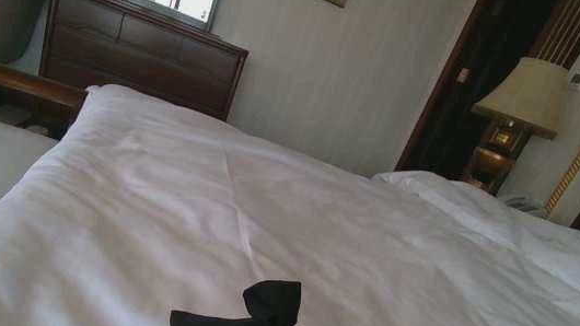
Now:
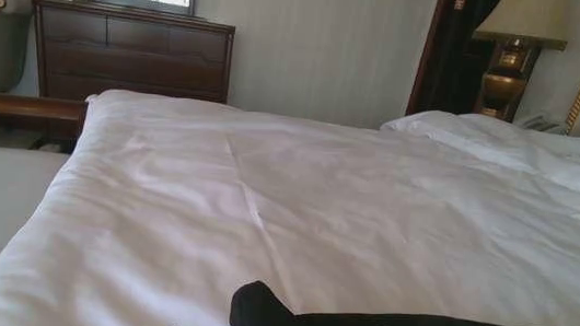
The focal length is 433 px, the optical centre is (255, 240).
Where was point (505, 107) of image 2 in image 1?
[490, 181]
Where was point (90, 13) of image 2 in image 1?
[107, 6]
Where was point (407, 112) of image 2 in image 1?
[398, 167]
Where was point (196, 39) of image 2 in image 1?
[208, 55]
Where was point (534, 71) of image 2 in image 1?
[522, 154]
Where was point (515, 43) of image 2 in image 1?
[510, 124]
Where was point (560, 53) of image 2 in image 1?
[549, 141]
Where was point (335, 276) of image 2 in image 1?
out of view
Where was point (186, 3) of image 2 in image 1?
[204, 19]
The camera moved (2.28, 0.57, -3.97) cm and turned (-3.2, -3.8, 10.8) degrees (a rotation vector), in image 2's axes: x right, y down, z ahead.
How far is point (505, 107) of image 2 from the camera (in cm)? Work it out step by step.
Same point in image 1: (490, 181)
Lens distortion: small
Without the rotation = (490, 181) rotated by (3.2, 3.8, -10.8) degrees = (513, 105)
Disparity in x = 513 − 505 = 8 px, too small to triangulate
Estimated depth ≈ 231.5 cm
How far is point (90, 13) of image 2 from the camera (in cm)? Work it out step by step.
Same point in image 1: (107, 6)
Lens distortion: small
Without the rotation = (107, 6) rotated by (3.2, 3.8, -10.8) degrees = (91, 10)
Disparity in y = 10 − 13 = -3 px, too small to triangulate
Estimated depth ≈ 247.4 cm
